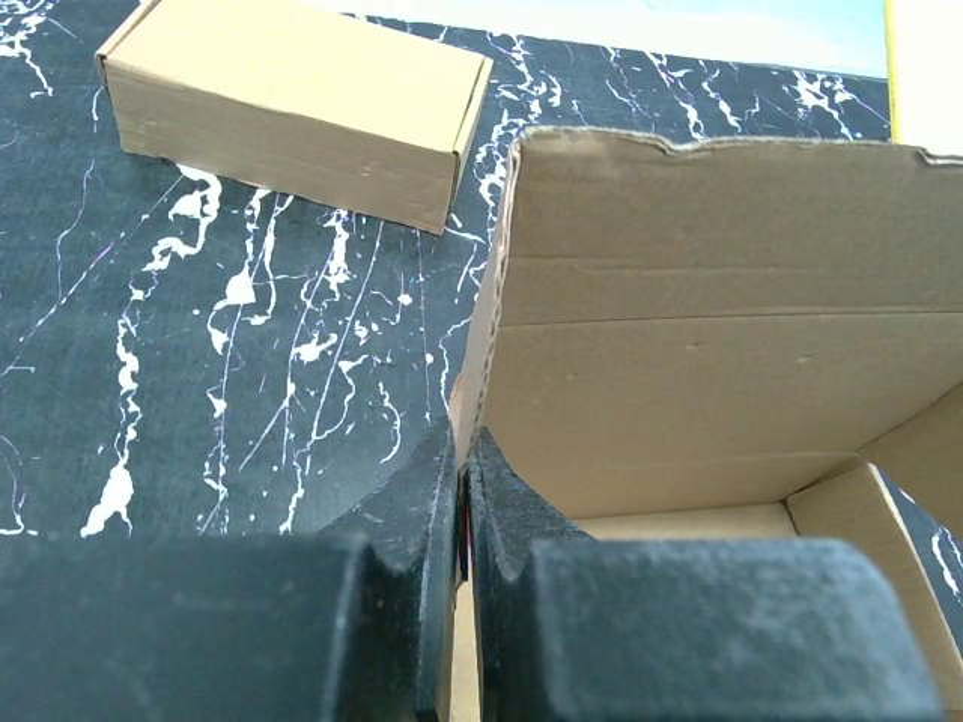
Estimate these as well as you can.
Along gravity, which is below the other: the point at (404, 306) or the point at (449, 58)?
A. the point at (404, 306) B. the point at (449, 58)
A
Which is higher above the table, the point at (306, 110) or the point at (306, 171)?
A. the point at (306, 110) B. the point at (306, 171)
A
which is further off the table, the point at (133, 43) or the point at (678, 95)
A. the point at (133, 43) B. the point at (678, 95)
A
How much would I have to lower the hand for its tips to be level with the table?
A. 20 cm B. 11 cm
B
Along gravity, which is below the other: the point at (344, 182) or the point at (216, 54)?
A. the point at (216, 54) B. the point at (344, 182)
B
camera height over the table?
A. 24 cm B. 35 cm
A
